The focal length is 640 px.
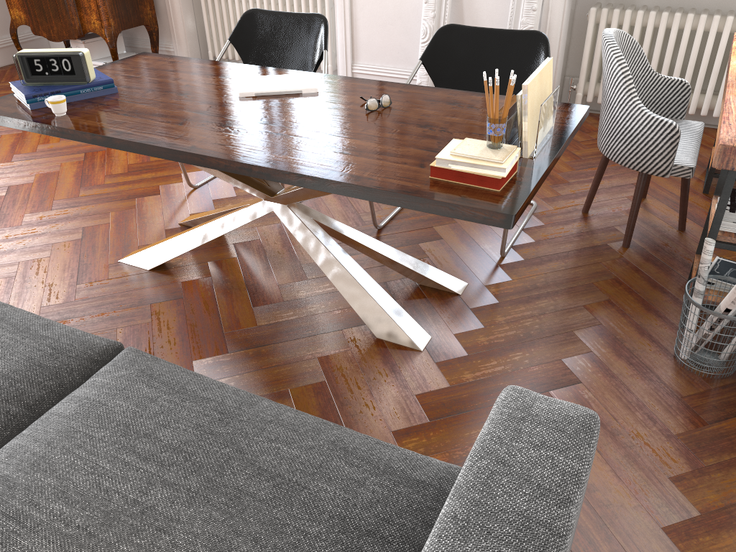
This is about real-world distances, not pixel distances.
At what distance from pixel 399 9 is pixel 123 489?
4161mm

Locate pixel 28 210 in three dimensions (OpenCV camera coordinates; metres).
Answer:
(-1.84, -0.43, 3.45)

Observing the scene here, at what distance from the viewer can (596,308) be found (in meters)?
2.59

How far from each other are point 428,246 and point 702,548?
1731 millimetres

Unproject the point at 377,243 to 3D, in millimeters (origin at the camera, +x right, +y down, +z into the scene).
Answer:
(41, -198, 2703)

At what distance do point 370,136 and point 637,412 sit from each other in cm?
128

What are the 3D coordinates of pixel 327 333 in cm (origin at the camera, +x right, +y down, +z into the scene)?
(-16, 17, 249)

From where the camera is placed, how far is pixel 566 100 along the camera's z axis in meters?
4.78

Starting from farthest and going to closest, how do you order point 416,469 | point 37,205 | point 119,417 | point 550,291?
point 37,205 > point 550,291 > point 119,417 > point 416,469

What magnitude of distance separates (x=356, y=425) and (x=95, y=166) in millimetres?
2790

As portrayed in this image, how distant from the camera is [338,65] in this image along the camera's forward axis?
16.8 ft

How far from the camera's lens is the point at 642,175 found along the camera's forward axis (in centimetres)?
285

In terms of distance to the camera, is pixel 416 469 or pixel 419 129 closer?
pixel 416 469

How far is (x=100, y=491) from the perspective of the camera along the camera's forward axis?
1394 millimetres

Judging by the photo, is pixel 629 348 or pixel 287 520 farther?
pixel 629 348

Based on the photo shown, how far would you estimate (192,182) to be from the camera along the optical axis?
372cm

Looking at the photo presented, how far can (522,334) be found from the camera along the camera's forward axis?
96.8 inches

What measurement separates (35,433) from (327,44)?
8.25 ft

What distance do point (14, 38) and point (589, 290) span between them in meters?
5.57

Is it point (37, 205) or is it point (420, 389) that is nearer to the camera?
point (420, 389)

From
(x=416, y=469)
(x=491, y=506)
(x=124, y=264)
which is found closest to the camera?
(x=491, y=506)

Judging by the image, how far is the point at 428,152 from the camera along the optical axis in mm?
2042

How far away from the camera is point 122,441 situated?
1511 mm
